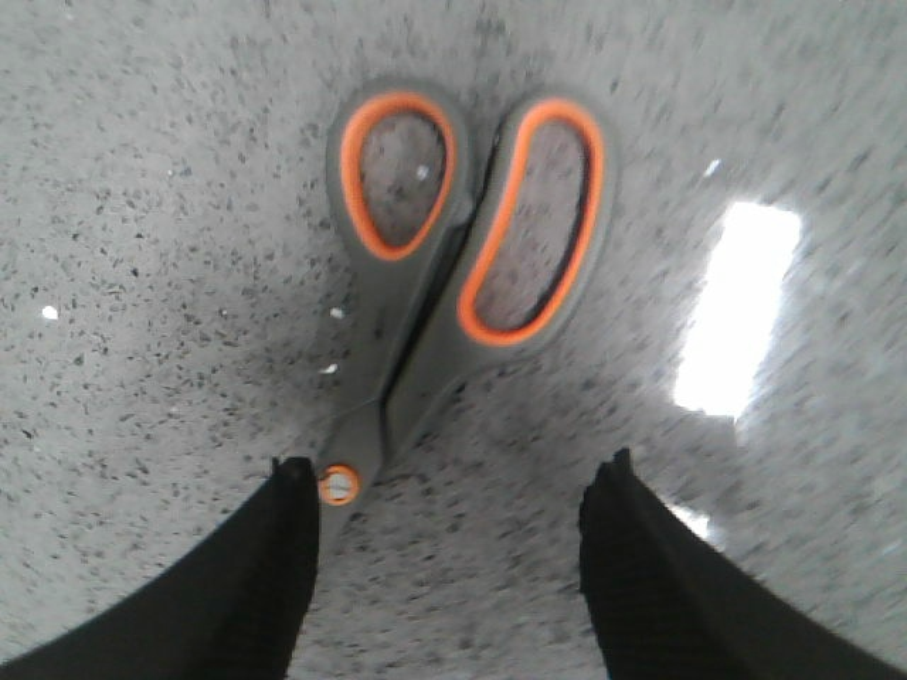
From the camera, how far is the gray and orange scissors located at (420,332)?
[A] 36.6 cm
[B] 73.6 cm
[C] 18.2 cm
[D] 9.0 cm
C
